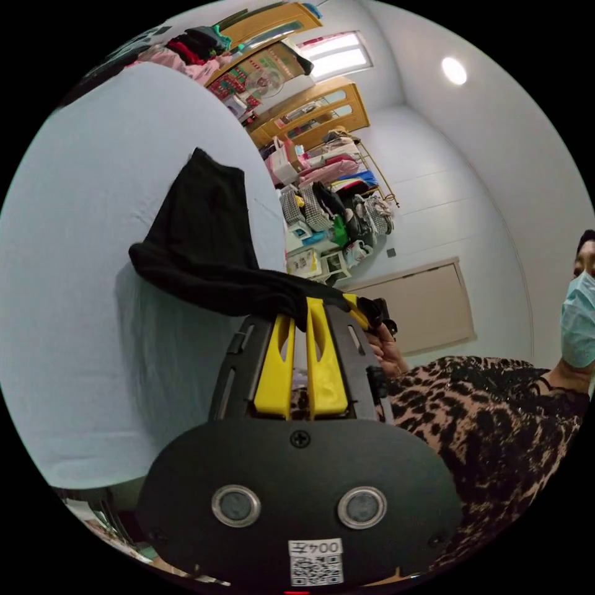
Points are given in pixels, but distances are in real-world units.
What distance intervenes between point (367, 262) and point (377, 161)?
5.613 feet

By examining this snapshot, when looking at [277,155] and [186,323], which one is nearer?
[186,323]

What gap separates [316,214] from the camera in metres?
1.51

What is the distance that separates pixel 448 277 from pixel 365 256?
105.2 cm

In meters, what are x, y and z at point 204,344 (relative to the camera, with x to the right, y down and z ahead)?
(-0.186, 0.079, 0.301)

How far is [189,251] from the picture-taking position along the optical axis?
0.920 feet

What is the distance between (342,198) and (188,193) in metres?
1.92

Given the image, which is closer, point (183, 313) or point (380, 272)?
point (183, 313)

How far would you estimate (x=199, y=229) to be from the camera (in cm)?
31.4

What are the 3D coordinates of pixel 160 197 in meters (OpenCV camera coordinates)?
(-0.274, -0.207, 0.235)

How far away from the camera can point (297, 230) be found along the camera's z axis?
161.0 cm

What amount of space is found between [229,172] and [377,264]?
79.06 inches

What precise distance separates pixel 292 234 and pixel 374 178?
1.31 metres

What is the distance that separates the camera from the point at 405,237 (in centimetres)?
187.3

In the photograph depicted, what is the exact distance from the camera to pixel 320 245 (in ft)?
6.19

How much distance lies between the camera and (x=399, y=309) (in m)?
1.88

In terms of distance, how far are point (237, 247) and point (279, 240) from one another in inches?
11.43

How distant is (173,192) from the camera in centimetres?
25.5

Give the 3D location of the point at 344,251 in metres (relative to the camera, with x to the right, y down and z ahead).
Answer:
(0.501, -0.600, 1.916)

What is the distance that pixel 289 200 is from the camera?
4.917ft

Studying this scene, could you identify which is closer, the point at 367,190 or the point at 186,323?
the point at 186,323
